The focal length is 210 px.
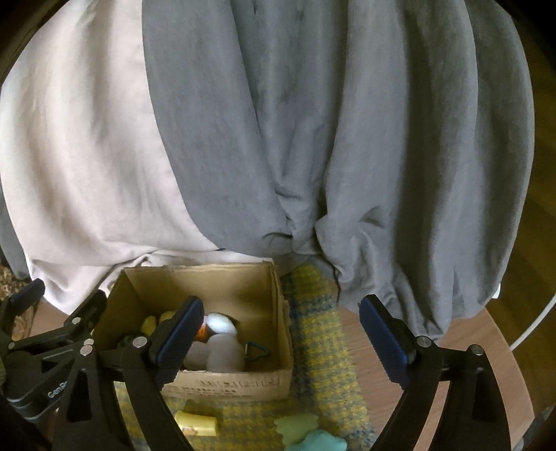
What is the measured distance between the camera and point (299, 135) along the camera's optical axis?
30.1 cm

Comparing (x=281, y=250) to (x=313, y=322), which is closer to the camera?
(x=313, y=322)

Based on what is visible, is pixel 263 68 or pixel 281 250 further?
pixel 281 250

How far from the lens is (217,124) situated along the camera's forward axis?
0.23 metres

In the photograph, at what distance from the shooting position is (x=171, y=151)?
0.972 feet

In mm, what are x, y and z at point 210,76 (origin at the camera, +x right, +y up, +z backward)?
(-82, 188, -186)

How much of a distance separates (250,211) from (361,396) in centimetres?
33.6

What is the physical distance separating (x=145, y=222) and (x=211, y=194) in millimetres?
134

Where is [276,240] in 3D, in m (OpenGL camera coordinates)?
(-0.008, -0.005, -0.411)

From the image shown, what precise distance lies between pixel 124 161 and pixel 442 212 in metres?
0.47

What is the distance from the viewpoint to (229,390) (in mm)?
190

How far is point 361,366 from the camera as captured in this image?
29.6 centimetres

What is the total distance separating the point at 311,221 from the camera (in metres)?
0.37

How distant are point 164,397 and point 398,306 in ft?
1.44

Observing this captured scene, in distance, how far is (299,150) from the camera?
308 mm

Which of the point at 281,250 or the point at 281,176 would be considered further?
the point at 281,250

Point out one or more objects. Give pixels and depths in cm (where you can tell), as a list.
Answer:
- cardboard box (280,312)
- white plush toy (224,343): 27.6 cm

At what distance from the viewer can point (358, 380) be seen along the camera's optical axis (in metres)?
0.28
